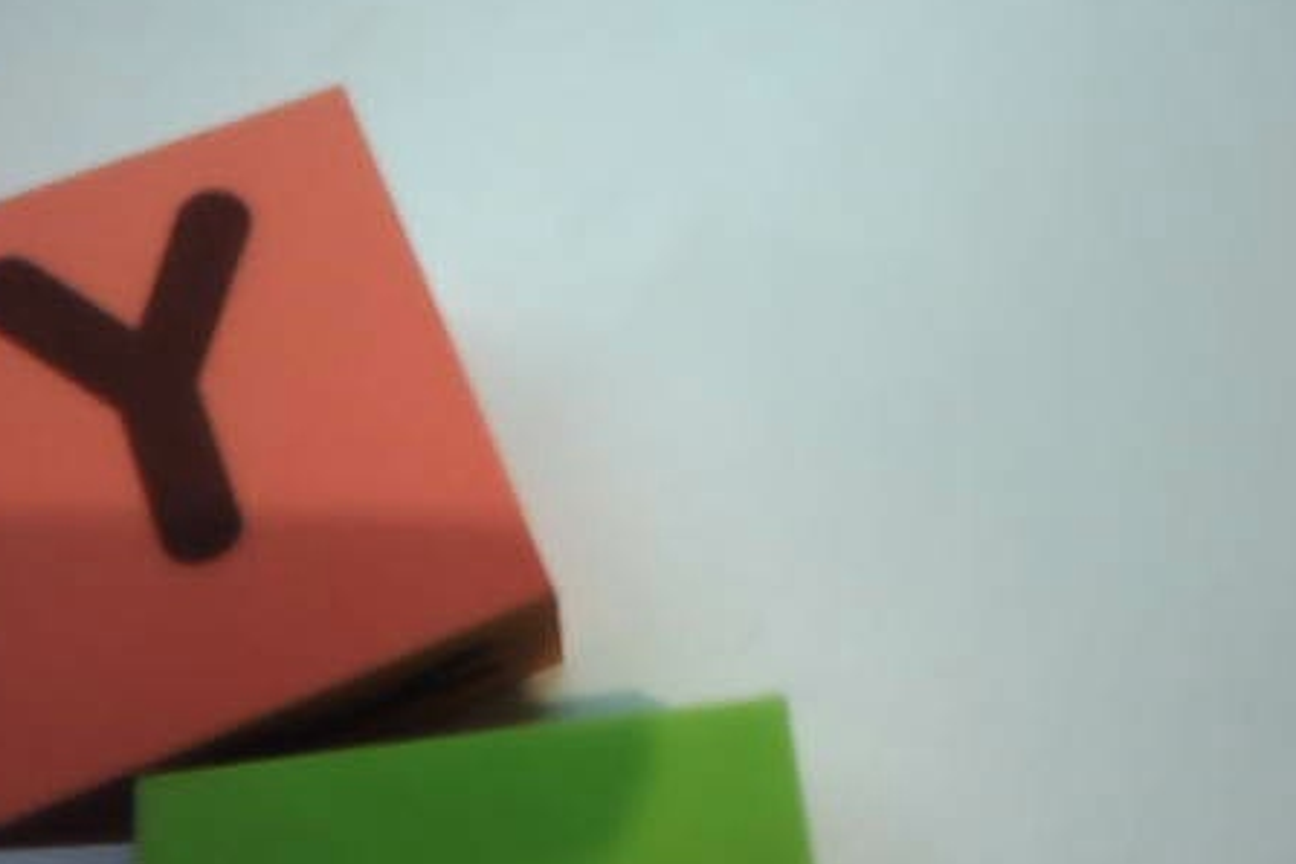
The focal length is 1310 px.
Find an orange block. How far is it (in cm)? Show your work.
Pixel: (166, 482)
Opposite edges: (73, 178), (246, 731)
Apparent size = √((246 - 73)² + (731 - 178)²) = 579 px
Physical size ≈ 4.7 cm
Distance from the camera = focal length · physical size / apparent size = 1310 · 4.7 / 579 = 10.6 cm
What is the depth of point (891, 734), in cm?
14.7
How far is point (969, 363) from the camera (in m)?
0.16
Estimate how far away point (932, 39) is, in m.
0.17
